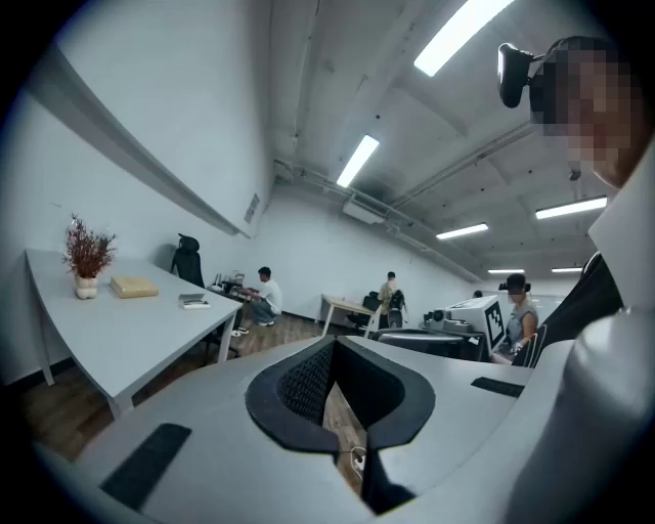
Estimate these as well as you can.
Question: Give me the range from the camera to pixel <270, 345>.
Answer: 197 centimeters

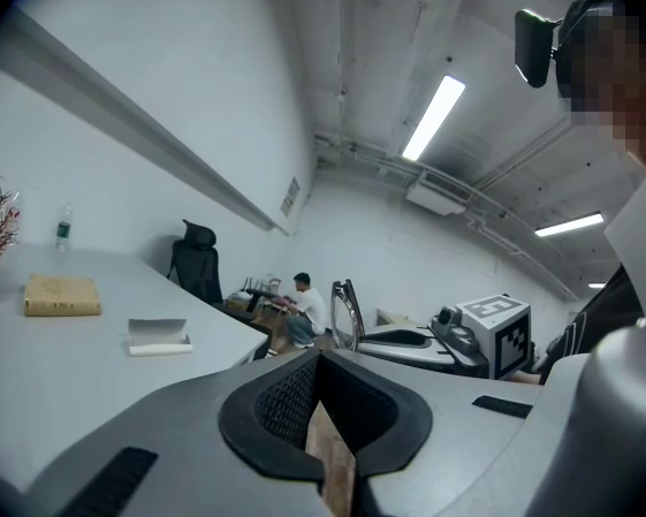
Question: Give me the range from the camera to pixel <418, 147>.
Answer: 175 centimeters

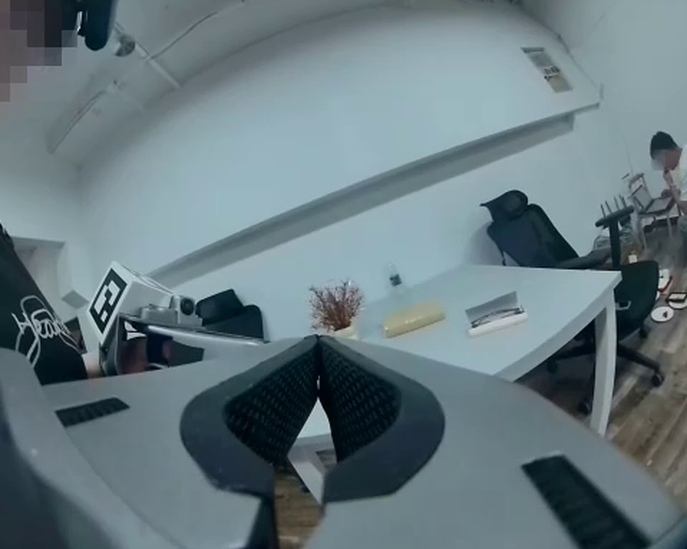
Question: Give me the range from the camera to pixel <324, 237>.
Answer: 138 centimeters

